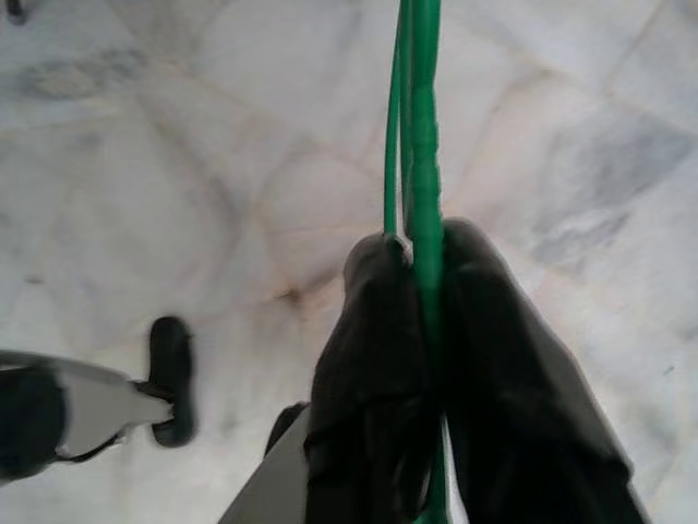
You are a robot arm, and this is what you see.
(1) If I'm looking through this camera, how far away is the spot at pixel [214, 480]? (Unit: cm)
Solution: 65.6 centimetres
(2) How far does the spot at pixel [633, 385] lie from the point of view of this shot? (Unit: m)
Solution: 0.587 metres
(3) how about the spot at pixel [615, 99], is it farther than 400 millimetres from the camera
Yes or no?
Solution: yes
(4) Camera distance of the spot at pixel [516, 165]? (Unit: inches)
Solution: 24.9 inches
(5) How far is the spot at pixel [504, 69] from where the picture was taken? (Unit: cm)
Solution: 64.3 centimetres
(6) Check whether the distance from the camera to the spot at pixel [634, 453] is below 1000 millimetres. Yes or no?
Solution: yes
